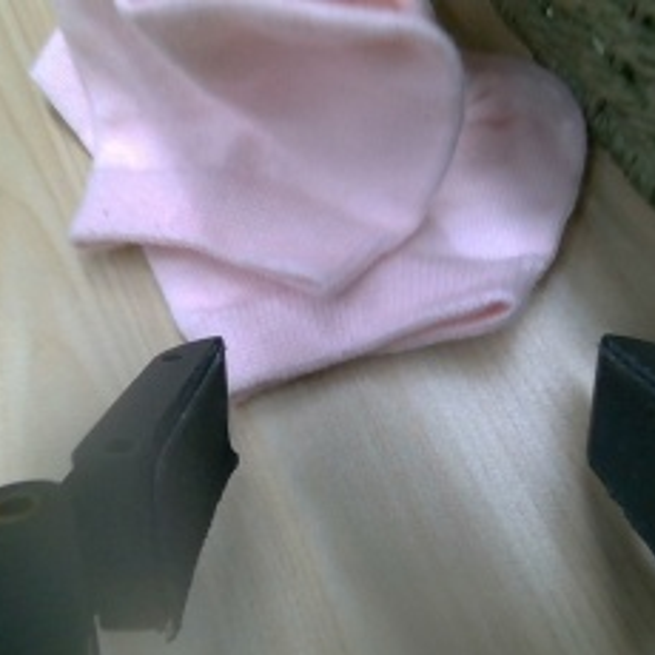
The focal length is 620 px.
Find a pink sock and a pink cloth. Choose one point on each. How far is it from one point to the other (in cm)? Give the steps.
Pink sock: at (442, 291), depth ≈ 11.9 cm
Pink cloth: at (337, 177), depth ≈ 12.8 cm
Offset across the image ≈ 3.2 cm
Depth offset = 12.8 - 11.9 = 0.9 cm
Straight-line distance = sqrt(offset across the image^2 + depth offset^2) = sqrt(3.2^2 + 0.9^2) = 3.3 cm
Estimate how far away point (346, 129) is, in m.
0.126
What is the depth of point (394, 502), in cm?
11.2
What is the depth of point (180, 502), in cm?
7.6
